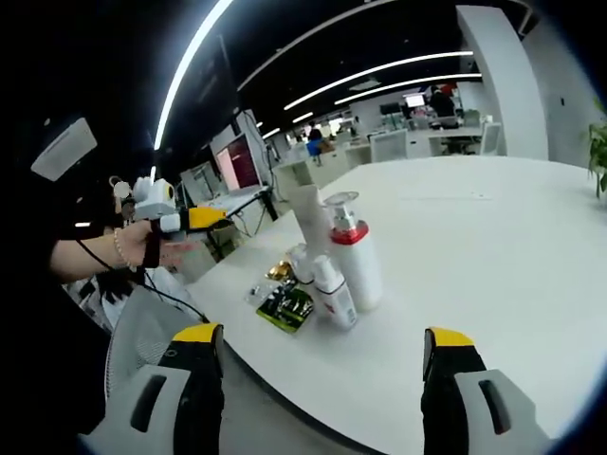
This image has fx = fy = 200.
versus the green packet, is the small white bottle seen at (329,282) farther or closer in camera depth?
Closer.

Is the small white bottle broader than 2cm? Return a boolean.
True

